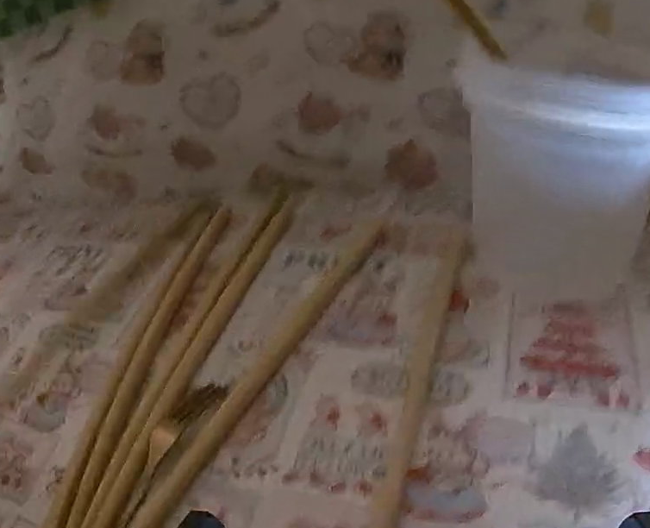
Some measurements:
In this picture, how far from the camera is pixel (520, 207)? No need to be exact.
approximately 20 centimetres
What's the camera depth reading for pixel (157, 433)? No need to be exact.
approximately 19 centimetres
Need depth of pixel (251, 320) from the camera. No need to be exact.
approximately 23 centimetres
Compute the norm of the vector from pixel (520, 207) to pixel (58, 421). No need to be exact.
approximately 21 centimetres
How far is pixel (309, 518) from me, looking through this camera? No need to be exact.
approximately 15 centimetres
